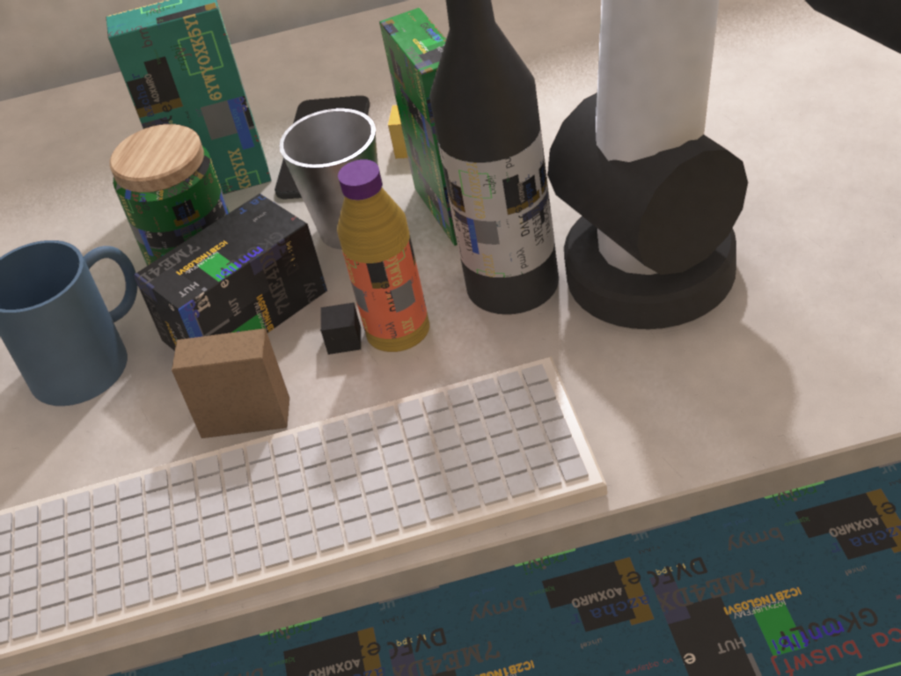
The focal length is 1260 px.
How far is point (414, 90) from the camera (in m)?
0.991
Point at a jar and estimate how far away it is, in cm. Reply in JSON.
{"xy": [165, 187], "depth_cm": 101.1}
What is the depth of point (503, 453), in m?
0.879
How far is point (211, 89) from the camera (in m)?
1.099
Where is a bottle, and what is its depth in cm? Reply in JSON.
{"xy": [380, 260], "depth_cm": 92.5}
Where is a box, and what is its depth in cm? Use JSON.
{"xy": [234, 275], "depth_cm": 97.4}
